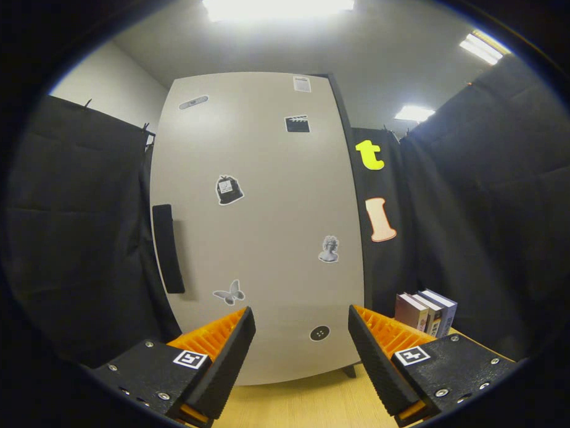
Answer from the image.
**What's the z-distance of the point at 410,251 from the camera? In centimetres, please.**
approx. 101.2 centimetres

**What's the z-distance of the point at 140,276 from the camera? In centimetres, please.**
approx. 101.6 centimetres

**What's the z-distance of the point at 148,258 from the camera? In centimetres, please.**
approx. 108.8 centimetres

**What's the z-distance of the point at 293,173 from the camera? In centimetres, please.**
approx. 34.6 centimetres

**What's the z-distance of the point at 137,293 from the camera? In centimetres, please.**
approx. 94.7 centimetres

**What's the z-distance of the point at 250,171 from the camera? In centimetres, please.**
approx. 33.2 centimetres

